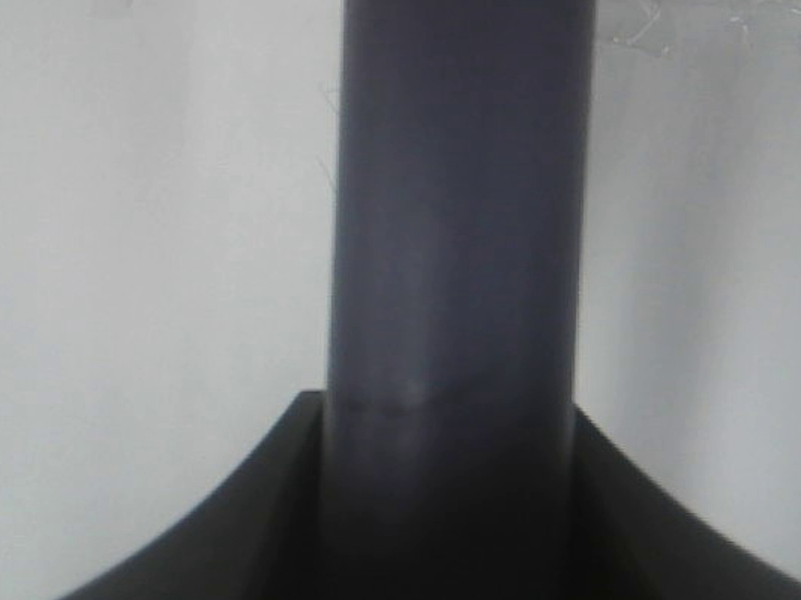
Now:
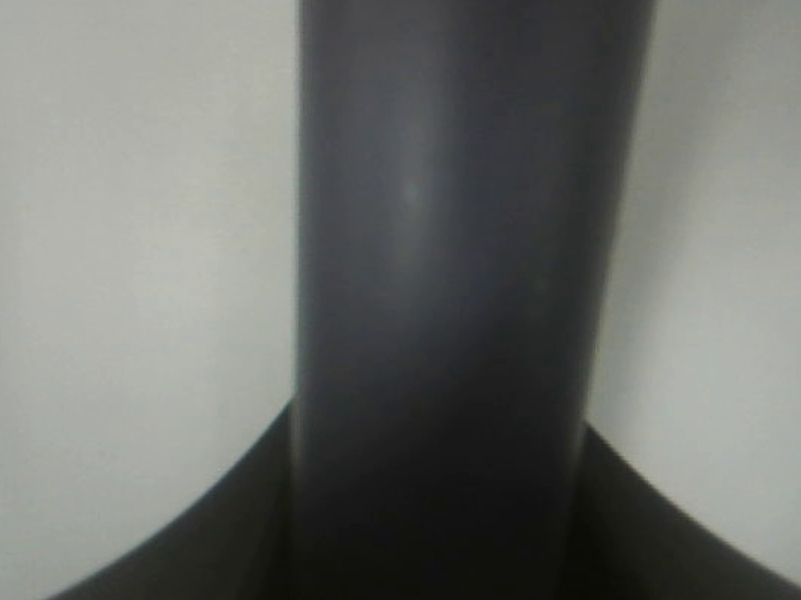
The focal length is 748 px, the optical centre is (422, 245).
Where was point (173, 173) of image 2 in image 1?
[224, 406]
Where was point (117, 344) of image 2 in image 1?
hidden
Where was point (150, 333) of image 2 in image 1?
hidden
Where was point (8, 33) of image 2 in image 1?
[125, 317]
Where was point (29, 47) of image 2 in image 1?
[137, 325]
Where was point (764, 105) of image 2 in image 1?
[617, 353]
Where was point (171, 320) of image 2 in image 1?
hidden
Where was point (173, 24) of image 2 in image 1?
[231, 309]
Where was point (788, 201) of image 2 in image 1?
[646, 418]
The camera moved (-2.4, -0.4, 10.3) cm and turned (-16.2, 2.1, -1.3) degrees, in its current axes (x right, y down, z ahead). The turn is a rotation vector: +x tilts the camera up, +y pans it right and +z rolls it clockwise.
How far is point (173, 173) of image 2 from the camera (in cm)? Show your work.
In image 1: (224, 406)
Lens distortion: small
Corrected for the turn = (224, 406) rotated by (16.2, -2.1, 1.3) degrees = (197, 188)
Shift in x = 197 - 173 = 24 px
Pixels from centre = 197 - 422 = -225 px
Depth = (focal length * move right - pixels from centre * move ahead) / shift = (748 * (-2.4) - (-225) * 10.3) / 24 = (-1795.2 - (-2317.5)) / 24 = 522.3 / 24 = 21.8 cm
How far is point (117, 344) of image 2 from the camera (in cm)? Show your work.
In image 1: hidden, so can't triangulate
Depth: about 24.4 cm
